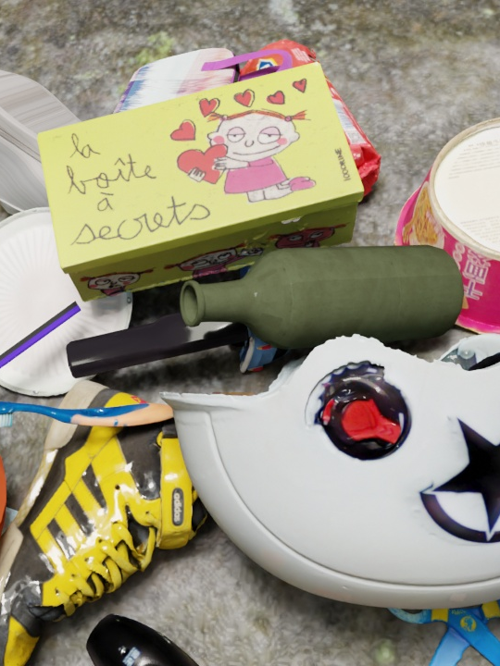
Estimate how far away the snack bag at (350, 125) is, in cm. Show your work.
Opposite edges: (240, 66), (373, 190)
Physical size ≈ 16.0 cm
Size in the image = √((373 - 240)² + (190 - 66)²) = 182 px
Focal length ≈ 850 px
Distance = focal length · physical size / size in the image = 850 · 16.0 / 182 = 74.7 cm
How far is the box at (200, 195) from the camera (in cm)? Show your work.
Opposite edges: (52, 222), (351, 150)
Physical size ≈ 23.2 cm
Size in the image = √((351 - 52)² + (222 - 150)²) = 308 px
Distance = focal length · physical size / size in the image = 850 · 23.2 / 308 = 64.0 cm
